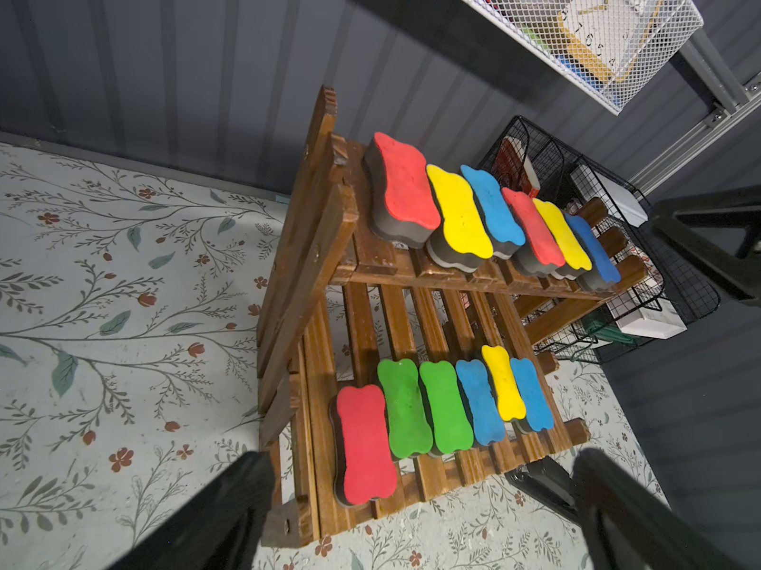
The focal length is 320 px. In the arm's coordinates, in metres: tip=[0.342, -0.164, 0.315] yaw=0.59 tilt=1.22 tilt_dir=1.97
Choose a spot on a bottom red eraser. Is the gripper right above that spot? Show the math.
Bottom red eraser: at (365, 478)
Where the gripper would land: (312, 519)
Error right in the picture ~ 0.028 m
Error up in the picture ~ 0.021 m
Picture right, in the arm's axes = (cos(yaw), sin(yaw)) = (cos(0.59), sin(0.59)) = (0.831, 0.556)
Picture up, in the arm's axes = (-sin(yaw), cos(yaw)) = (-0.556, 0.831)
Move = error right * picture right + error up * picture up = 0.028 * (0.831, 0.556) + 0.021 * (-0.556, 0.831) = (0.012, 0.033) m
New position = tip + move = (0.342, -0.164) + (0.012, 0.033) = (0.354, -0.131) m
Distance to move = sqrt(0.012**2 + 0.033**2) = 0.035 m
Lined up (within 0.02 m)? 0.035 >= 0.02, so no
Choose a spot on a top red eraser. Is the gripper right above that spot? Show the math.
Top red eraser: at (410, 200)
Where the gripper would land: (312, 519)
Error right in the picture ~ -0.003 m
Error up in the picture ~ 0.127 m
Picture right, in the arm's axes = (cos(yaw), sin(yaw)) = (cos(0.59), sin(0.59)) = (0.831, 0.556)
Picture up, in the arm's axes = (-sin(yaw), cos(yaw)) = (-0.556, 0.831)
Move = error right * picture right + error up * picture up = -0.003 * (0.831, 0.556) + 0.127 * (-0.556, 0.831) = (-0.073, 0.104) m
New position = tip + move = (0.342, -0.164) + (-0.073, 0.104) = (0.269, -0.060) m
Distance to move = sqrt((-0.073)**2 + 0.104**2) = 0.127 m
Lined up (within 0.02 m)? 0.127 >= 0.02, so no
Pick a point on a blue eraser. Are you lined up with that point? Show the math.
Blue eraser: at (489, 430)
Where the gripper would land: (312, 519)
Error right in the picture ~ 0.136 m
Error up in the picture ~ 0.065 m
Picture right, in the arm's axes = (cos(yaw), sin(yaw)) = (cos(0.59), sin(0.59)) = (0.831, 0.556)
Picture up, in the arm's axes = (-sin(yaw), cos(yaw)) = (-0.556, 0.831)
Move = error right * picture right + error up * picture up = 0.136 * (0.831, 0.556) + 0.065 * (-0.556, 0.831) = (0.077, 0.130) m
New position = tip + move = (0.342, -0.164) + (0.077, 0.130) = (0.419, -0.034) m
Distance to move = sqrt(0.077**2 + 0.130**2) = 0.151 m
Lined up (within 0.02 m)? 0.151 >= 0.02, so no
